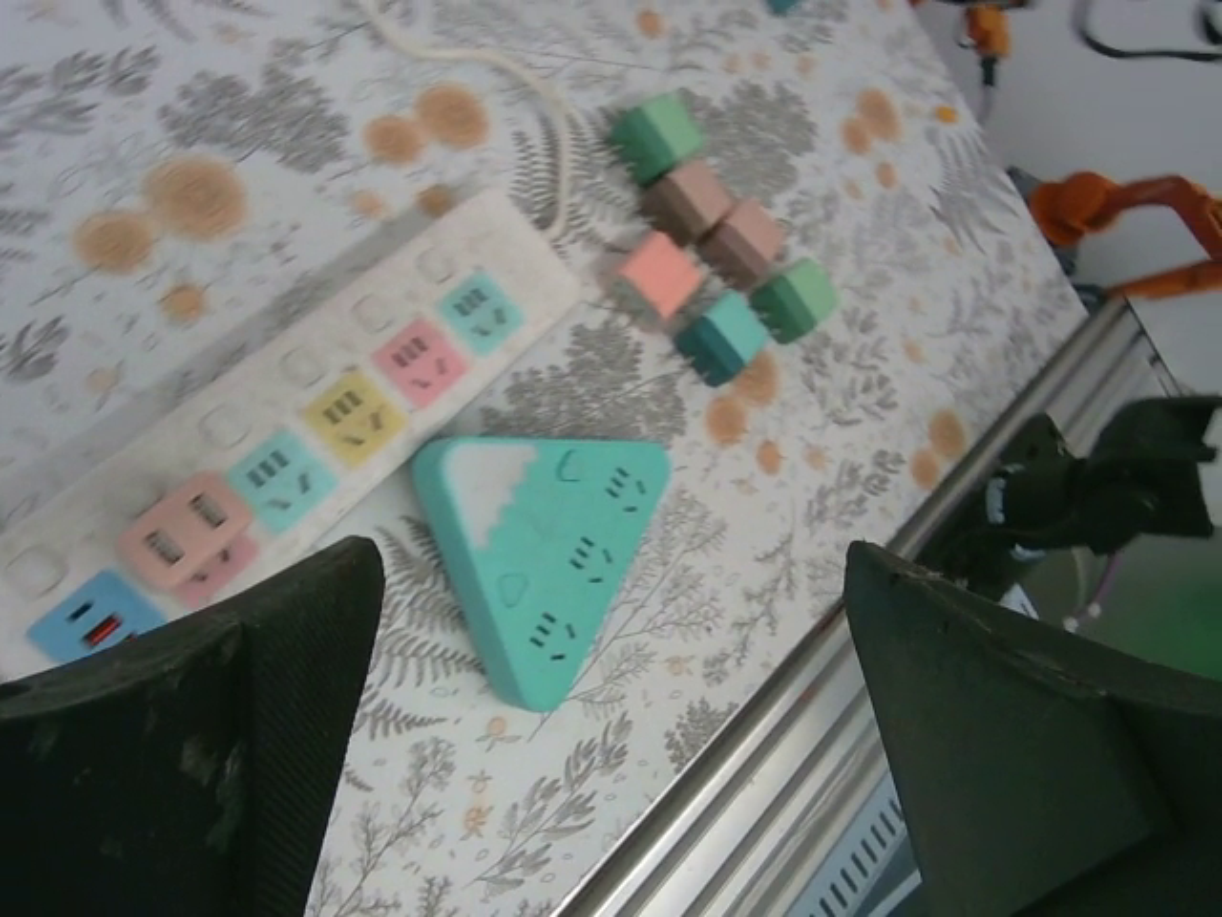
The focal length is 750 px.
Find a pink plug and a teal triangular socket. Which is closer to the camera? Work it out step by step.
Pink plug: at (186, 537), depth ≈ 25.5 cm
Teal triangular socket: at (545, 554), depth ≈ 35.5 cm
Depths: 25.5 < 35.5
Answer: pink plug
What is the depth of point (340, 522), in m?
0.35
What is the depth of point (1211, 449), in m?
0.42
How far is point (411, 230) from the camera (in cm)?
39.8
